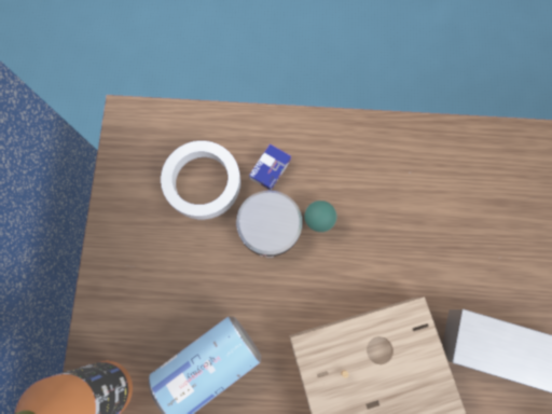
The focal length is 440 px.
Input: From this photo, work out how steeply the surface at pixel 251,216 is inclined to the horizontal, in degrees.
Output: 0°
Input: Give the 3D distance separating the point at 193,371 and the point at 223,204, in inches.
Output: 8.2 inches
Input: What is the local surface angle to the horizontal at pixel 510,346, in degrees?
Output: 0°
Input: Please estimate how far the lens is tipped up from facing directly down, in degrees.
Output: 13°
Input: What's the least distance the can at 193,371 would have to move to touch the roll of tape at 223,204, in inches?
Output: 5.3 inches
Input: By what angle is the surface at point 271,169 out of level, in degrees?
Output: 0°
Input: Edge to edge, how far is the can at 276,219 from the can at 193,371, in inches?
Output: 3.3 inches
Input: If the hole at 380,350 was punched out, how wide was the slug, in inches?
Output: 1.3 inches
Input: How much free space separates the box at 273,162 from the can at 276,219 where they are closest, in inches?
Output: 0.3 inches
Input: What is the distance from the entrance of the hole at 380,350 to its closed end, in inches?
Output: 0.4 inches
